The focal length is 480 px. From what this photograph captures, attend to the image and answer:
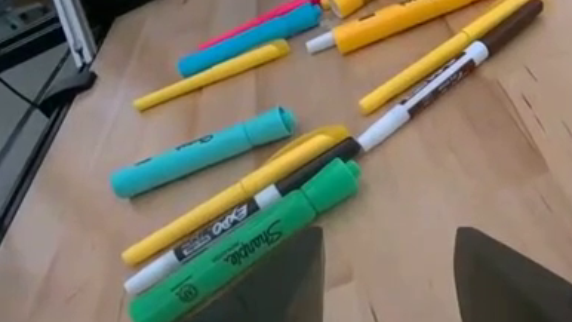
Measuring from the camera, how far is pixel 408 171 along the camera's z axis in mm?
228

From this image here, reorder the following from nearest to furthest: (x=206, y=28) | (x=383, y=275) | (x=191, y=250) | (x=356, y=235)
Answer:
(x=383, y=275), (x=356, y=235), (x=191, y=250), (x=206, y=28)

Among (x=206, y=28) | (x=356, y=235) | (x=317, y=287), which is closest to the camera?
(x=317, y=287)

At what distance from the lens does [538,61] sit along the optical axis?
23.9 cm

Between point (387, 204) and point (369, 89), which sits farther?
point (369, 89)

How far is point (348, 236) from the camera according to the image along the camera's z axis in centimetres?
21.7

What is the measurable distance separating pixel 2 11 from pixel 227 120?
441.6cm

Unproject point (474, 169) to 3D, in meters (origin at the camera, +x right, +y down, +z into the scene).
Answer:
(0.086, 0.004, 0.210)

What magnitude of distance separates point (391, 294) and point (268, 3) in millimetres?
335

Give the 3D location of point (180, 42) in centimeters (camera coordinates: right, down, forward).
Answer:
(-9.8, -11.2, 47.5)

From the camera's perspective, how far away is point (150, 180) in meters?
0.303

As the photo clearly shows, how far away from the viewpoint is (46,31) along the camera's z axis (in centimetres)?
64.6

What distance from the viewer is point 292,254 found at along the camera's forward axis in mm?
89

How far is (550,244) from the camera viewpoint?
0.555 feet

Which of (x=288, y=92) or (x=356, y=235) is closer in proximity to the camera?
(x=356, y=235)

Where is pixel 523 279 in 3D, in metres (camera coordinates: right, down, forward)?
(0.039, 0.020, 0.074)

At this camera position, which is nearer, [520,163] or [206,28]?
[520,163]

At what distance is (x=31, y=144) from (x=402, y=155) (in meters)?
0.355

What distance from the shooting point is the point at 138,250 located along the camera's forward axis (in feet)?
0.867

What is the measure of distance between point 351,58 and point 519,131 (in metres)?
0.137

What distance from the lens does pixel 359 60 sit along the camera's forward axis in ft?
1.035

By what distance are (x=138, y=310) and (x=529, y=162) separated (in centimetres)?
18.4
